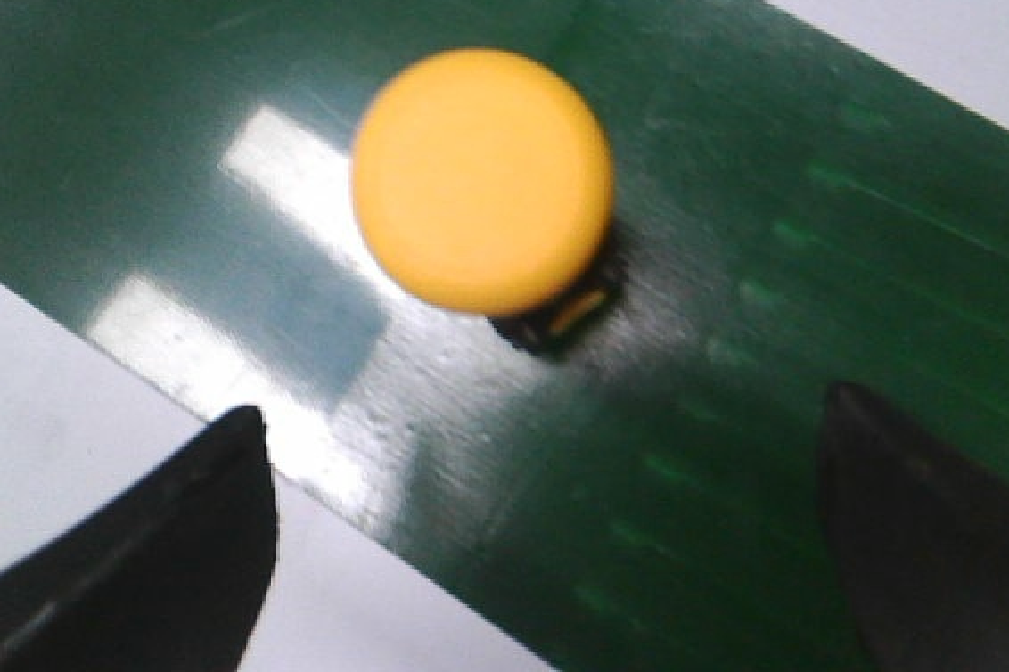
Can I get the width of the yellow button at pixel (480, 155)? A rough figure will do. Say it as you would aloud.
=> Thirty-nine millimetres
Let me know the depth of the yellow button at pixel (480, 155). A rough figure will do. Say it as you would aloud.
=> One hundred thirty millimetres
